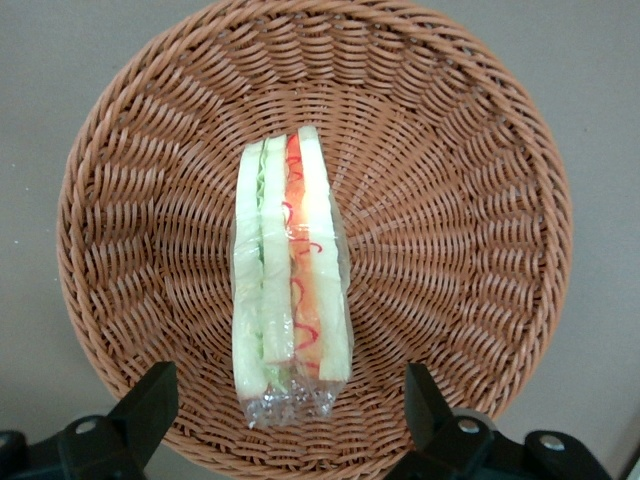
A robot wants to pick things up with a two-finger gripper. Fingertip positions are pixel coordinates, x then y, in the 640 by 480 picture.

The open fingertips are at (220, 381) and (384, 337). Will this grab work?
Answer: Yes

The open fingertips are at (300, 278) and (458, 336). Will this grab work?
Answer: No

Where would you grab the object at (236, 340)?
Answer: [[213, 319], [368, 278]]

